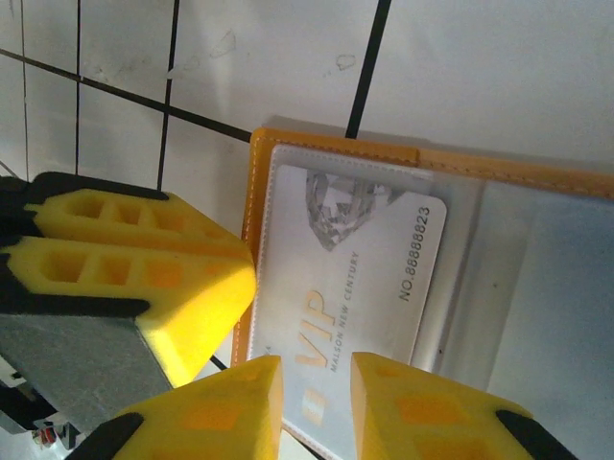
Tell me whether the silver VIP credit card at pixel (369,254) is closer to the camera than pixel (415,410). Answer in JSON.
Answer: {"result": false}
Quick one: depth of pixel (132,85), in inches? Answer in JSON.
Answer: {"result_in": 7.3}
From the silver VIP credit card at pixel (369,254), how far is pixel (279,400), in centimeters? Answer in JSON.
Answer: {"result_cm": 4.3}
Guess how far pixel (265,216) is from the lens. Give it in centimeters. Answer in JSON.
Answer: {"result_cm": 12.8}
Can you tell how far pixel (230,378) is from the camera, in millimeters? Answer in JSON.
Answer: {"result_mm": 77}
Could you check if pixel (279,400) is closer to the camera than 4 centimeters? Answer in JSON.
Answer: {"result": false}
